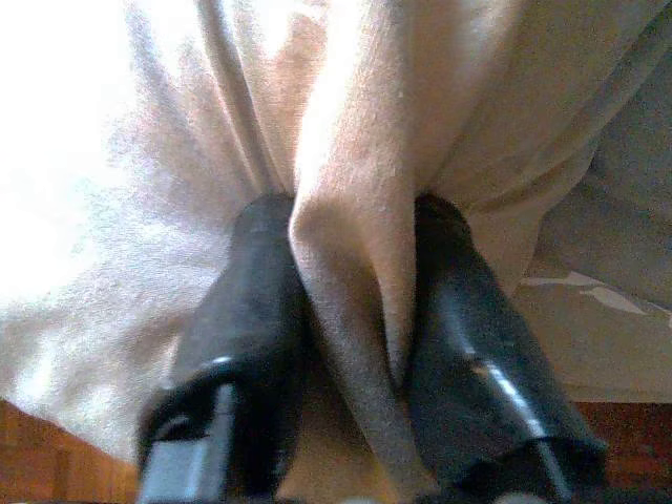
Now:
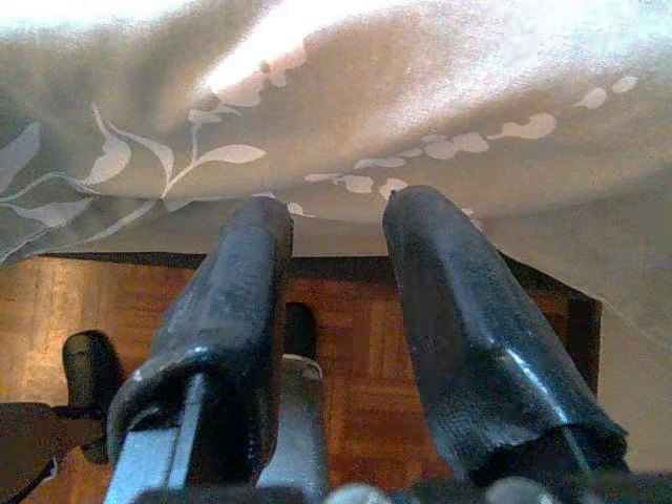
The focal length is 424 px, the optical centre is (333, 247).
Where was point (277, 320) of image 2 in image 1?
on the gripper
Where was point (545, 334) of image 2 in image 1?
on the gripper
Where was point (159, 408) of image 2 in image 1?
on the gripper
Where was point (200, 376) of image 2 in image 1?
on the gripper
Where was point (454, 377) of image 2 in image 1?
on the gripper
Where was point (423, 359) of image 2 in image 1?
on the gripper
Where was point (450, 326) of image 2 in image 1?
on the gripper
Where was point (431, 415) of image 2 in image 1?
on the gripper
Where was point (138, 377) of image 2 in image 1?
on the gripper
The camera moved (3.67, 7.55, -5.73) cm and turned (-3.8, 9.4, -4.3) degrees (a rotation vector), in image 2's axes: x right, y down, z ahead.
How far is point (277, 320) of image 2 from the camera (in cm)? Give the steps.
Match in image 1: it moves with the camera, so can't triangulate
Depth by eye ~ 6.5 cm
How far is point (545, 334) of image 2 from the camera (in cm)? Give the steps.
Match in image 1: it moves with the camera, so can't triangulate
Depth by eye ~ 5.9 cm
